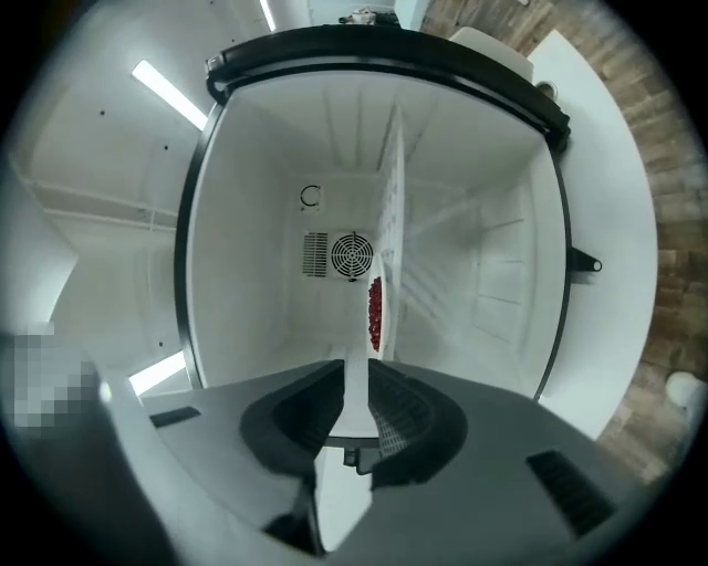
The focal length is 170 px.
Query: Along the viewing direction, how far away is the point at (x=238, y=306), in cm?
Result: 18.9 cm
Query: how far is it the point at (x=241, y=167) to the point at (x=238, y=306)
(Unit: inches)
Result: 7.0 in
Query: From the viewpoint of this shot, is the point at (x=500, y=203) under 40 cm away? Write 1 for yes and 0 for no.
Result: 1
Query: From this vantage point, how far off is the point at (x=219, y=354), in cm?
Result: 15.0 cm
